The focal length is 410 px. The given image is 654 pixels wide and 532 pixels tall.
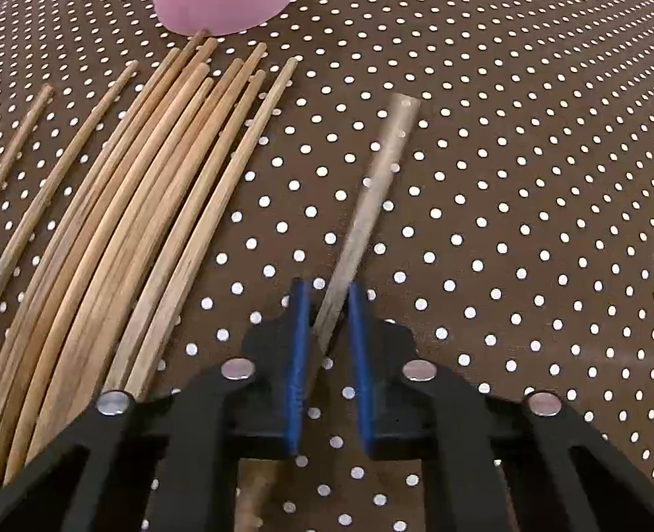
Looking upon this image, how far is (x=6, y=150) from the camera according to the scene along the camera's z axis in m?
0.15

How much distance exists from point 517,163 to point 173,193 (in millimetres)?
133

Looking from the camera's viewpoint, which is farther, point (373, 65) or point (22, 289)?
point (373, 65)

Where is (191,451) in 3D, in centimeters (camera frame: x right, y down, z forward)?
(-2.2, 3.2, 6.0)

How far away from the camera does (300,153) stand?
0.15 metres

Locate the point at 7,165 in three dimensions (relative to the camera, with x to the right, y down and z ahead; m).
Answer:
(-0.152, -0.039, 0.145)

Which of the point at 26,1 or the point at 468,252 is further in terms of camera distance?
the point at 26,1

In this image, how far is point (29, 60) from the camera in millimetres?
170

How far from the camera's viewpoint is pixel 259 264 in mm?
134

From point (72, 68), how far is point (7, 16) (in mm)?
128

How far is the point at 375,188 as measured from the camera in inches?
5.64

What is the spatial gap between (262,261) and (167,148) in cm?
6.1

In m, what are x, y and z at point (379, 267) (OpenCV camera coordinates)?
(0.017, 0.001, 0.134)

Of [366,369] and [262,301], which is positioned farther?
[262,301]

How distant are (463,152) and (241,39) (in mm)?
117

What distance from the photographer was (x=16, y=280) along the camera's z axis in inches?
5.13

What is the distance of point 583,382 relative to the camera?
4.68 inches

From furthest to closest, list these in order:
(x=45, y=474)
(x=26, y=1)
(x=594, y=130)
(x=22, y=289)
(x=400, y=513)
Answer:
(x=26, y=1) > (x=594, y=130) > (x=22, y=289) > (x=400, y=513) > (x=45, y=474)

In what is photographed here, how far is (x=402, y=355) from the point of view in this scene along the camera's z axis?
91 mm

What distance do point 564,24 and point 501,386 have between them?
0.21m

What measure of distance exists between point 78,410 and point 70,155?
0.10m

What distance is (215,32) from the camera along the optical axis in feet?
0.56

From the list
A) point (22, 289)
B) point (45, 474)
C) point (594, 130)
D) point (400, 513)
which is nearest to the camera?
point (45, 474)
